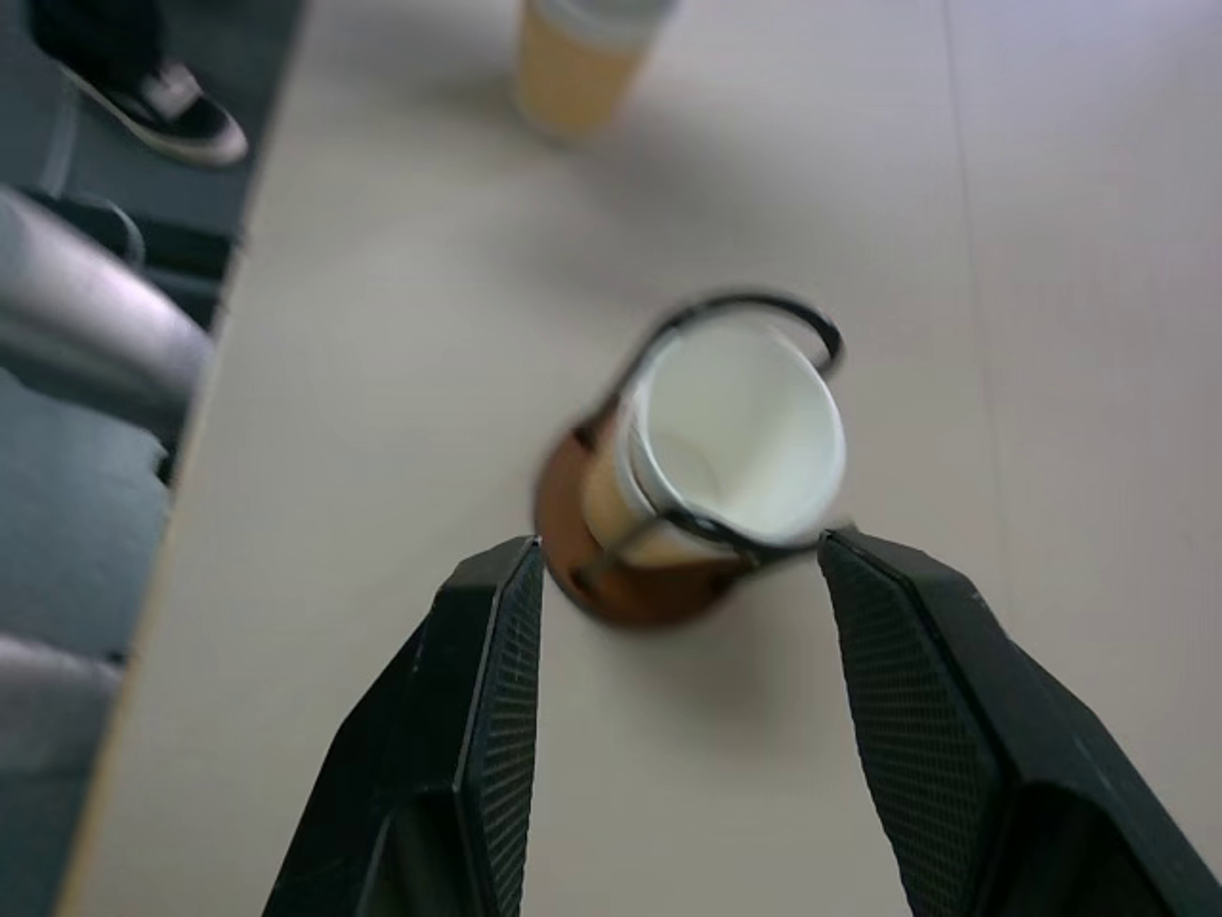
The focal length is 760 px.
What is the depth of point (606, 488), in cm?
27.4
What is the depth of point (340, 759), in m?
0.064
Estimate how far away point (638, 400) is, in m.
0.236
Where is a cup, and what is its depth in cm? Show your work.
Pixel: (745, 421)
Edges: (616, 433), (843, 436)
Apparent size = √((843 − 616)² + (436 − 433)²) = 227 px
Real size ≈ 7.9 cm
Distance from the camera = focal length × real size ÷ apparent size = 760 × 7.9 ÷ 227 = 26.4 cm
